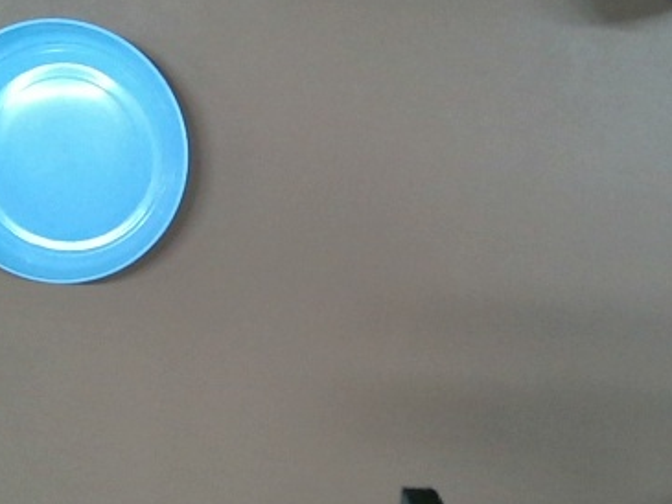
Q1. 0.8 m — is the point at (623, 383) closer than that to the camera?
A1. Yes.

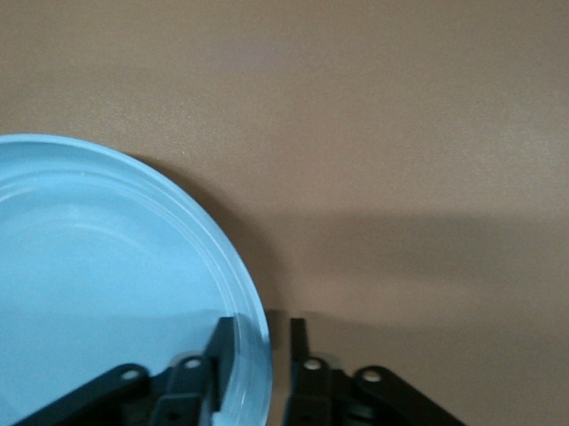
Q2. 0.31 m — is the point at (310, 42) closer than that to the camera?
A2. Yes.

